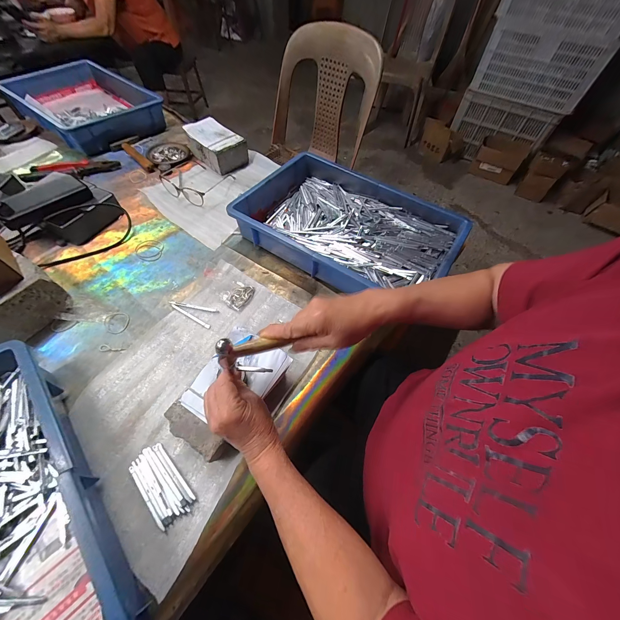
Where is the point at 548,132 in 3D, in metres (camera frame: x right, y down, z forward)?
(1.141, -0.851, 1.264)

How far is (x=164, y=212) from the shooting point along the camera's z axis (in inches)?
23.92

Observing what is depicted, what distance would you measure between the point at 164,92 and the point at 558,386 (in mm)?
2342

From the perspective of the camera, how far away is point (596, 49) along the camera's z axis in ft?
3.368

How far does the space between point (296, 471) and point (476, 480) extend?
185 mm

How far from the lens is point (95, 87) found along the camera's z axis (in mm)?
868

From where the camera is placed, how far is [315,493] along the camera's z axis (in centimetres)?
29.0

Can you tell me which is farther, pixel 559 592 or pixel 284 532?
pixel 284 532

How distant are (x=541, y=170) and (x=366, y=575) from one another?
1.734m

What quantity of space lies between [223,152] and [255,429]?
661 mm

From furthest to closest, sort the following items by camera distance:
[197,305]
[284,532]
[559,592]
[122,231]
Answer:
[122,231] > [197,305] > [284,532] > [559,592]

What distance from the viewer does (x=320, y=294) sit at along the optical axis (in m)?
0.519

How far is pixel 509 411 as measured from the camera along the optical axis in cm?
19.7

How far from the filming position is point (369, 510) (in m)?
0.339

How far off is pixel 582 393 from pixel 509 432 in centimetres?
5.1

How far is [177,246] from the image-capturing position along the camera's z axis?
0.566m

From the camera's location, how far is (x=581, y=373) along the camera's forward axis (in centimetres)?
17.1

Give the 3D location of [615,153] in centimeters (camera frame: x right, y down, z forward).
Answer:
(153.0, -78.6, 132.2)

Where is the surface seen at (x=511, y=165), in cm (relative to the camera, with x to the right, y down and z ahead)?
(106.3, -76.4, 139.3)

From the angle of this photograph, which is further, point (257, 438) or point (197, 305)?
point (197, 305)

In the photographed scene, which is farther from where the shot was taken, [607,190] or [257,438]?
[607,190]

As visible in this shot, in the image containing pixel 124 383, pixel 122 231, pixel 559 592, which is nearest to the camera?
pixel 559 592

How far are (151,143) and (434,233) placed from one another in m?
0.810
